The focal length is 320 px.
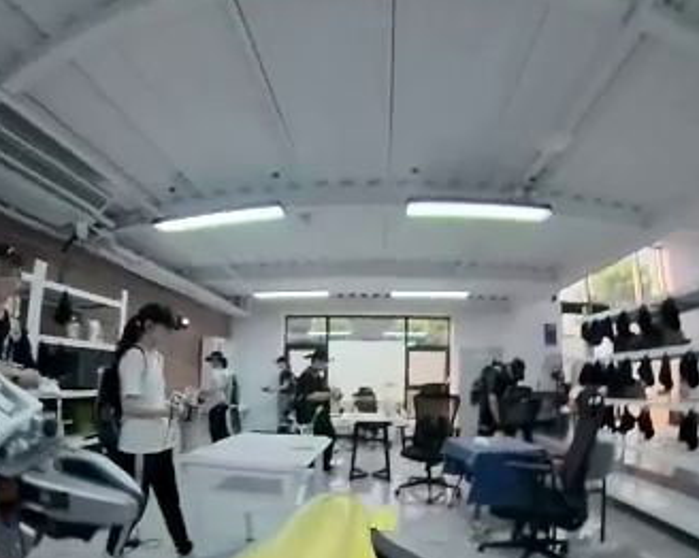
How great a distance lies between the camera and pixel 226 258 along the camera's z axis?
14.602 ft

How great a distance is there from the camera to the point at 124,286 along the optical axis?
3373 millimetres

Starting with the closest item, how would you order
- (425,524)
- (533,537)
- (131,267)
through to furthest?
(533,537)
(425,524)
(131,267)

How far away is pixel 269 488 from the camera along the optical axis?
1.40 m

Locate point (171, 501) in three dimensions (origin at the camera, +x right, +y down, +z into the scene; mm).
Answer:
(-1021, 1173, 1368)

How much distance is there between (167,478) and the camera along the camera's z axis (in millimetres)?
1388

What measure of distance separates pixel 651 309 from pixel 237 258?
4712 millimetres

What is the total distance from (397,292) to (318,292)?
3.840 feet

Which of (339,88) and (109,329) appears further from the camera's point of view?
(109,329)

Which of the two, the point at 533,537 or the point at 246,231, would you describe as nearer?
the point at 533,537

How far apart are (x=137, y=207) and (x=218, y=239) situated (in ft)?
3.50

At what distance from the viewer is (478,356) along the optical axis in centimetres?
469.2

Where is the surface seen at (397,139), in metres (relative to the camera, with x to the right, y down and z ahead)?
(0.347, -1.050, 2.427)

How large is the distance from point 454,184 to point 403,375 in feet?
9.46

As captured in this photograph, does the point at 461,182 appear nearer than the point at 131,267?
Yes

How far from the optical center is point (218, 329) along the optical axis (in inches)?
200.81

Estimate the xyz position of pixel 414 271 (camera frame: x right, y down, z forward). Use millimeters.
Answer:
(906, -121, 4555)

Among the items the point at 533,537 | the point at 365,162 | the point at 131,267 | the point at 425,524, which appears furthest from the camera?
the point at 131,267

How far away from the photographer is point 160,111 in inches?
79.31

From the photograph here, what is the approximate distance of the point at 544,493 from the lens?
149.5cm

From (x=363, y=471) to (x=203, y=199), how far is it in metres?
3.43

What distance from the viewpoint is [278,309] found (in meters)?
4.99

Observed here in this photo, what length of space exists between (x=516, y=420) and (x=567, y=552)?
68.08 inches
